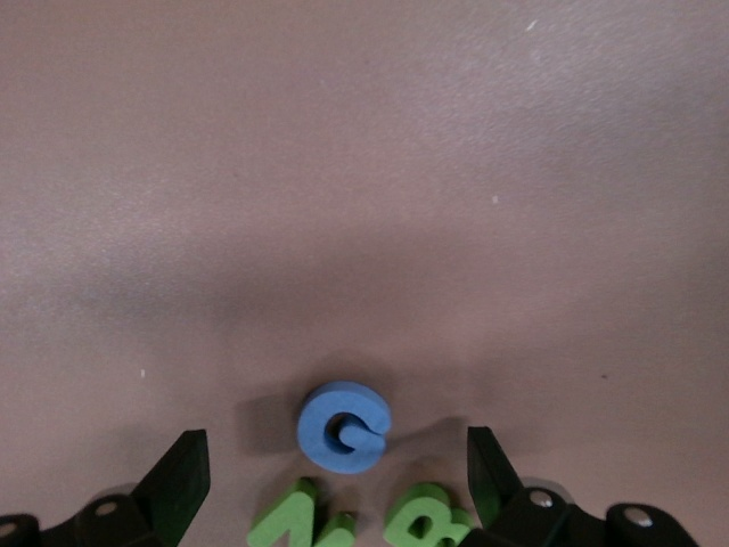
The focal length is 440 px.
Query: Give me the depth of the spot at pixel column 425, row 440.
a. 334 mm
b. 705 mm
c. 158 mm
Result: c.
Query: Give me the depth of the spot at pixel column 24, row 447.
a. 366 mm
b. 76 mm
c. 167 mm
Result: c.
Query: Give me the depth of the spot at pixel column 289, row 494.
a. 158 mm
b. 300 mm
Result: a.
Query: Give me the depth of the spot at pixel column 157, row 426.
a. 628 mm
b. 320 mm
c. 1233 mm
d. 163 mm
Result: d.
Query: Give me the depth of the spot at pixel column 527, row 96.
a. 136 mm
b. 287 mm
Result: a.
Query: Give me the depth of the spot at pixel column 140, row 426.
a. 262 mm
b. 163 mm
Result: b.
